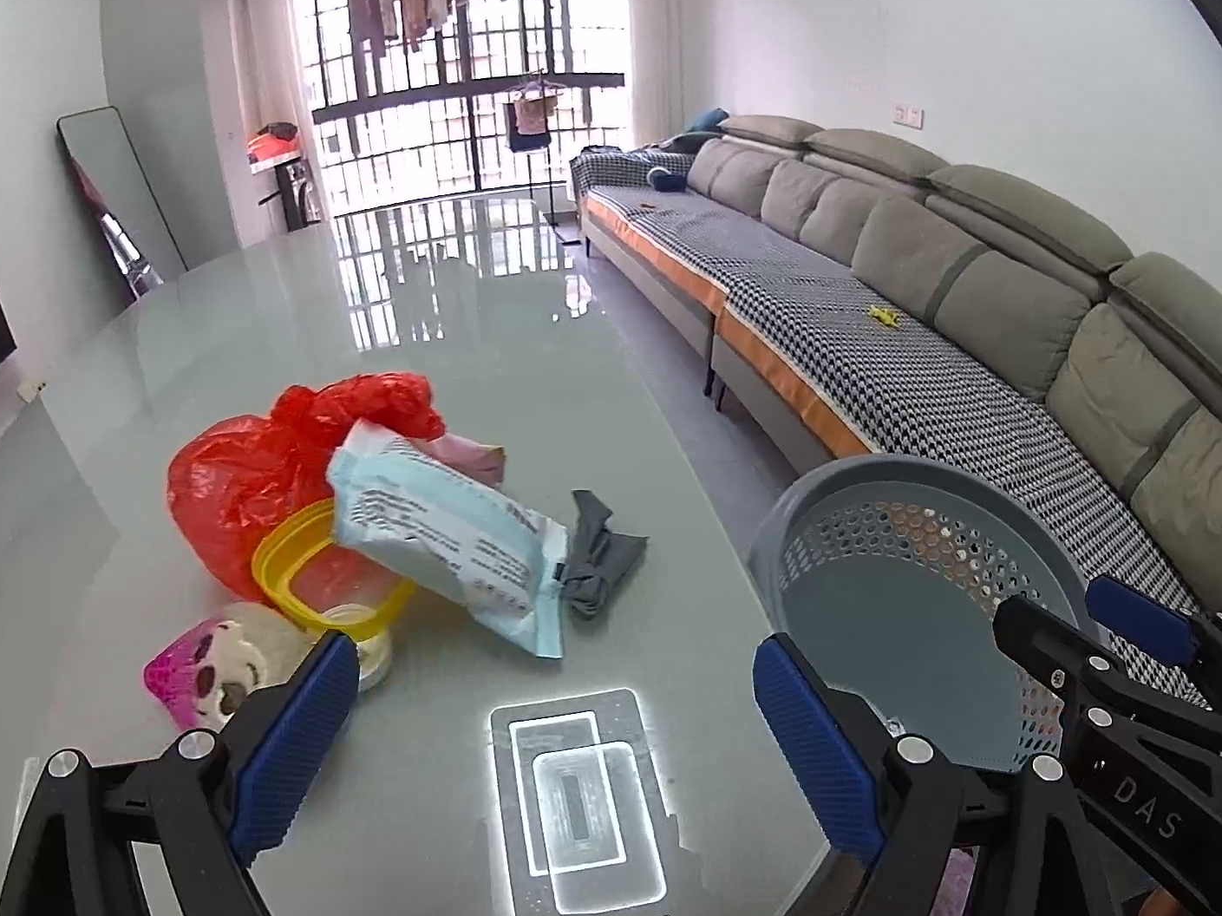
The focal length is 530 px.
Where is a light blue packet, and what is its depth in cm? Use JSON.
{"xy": [414, 515], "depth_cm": 18.6}
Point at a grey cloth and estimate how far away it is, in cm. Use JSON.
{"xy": [602, 559], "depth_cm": 23.9}
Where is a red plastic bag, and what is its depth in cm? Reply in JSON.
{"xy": [245, 472], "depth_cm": 21.7}
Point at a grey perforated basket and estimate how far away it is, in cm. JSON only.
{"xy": [886, 562], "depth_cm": 36.2}
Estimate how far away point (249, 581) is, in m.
0.21
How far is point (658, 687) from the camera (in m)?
0.20
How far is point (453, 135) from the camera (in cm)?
316.4
